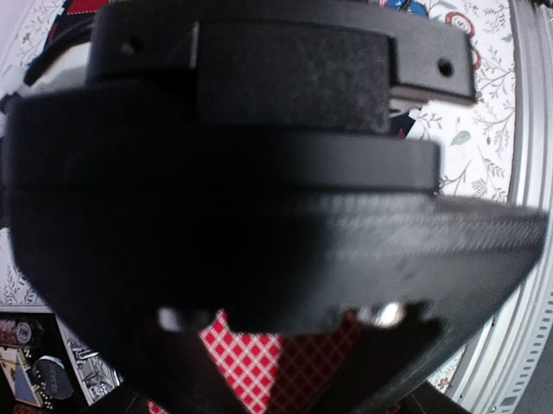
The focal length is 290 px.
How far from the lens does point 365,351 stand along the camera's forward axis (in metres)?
0.049

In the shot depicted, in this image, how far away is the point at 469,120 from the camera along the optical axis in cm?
25.1

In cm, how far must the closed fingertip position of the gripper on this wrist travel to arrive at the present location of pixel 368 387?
5.5

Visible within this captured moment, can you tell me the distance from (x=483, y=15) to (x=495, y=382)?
0.451 m

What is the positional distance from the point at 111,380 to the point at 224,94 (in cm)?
37.0

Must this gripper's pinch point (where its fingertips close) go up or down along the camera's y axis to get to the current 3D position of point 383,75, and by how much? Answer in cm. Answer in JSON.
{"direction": "up", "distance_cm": 6.8}

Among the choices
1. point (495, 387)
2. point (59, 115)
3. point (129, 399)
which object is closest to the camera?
point (59, 115)

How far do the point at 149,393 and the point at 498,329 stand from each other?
1.171 ft

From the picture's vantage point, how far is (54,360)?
0.824ft

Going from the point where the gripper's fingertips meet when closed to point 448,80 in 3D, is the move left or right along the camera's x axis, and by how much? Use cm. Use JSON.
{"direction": "right", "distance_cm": 2.4}

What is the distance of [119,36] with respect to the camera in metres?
0.031

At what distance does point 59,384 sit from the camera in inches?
9.77

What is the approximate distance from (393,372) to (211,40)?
56 millimetres

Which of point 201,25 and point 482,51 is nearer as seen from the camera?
point 201,25

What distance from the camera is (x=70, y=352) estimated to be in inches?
9.27

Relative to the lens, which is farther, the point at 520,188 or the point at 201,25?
the point at 520,188

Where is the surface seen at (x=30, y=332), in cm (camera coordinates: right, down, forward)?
(-30.2, 16.1, 25.4)

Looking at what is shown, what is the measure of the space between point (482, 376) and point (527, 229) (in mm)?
360

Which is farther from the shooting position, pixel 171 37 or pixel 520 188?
pixel 520 188

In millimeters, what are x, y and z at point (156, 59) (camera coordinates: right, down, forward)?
(-15, -18, 32)

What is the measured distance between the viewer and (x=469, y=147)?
25.1 cm

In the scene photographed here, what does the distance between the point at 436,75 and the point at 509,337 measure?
1.208ft

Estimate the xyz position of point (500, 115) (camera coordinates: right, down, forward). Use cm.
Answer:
(25.0, -9.7, 24.9)

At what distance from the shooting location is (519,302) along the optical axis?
9.50 inches

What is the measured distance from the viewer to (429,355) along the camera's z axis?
36 mm

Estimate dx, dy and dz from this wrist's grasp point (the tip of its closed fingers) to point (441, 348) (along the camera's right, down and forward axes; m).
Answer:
(0.025, -0.030, -0.058)

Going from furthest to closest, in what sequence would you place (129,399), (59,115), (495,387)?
(495,387) → (129,399) → (59,115)
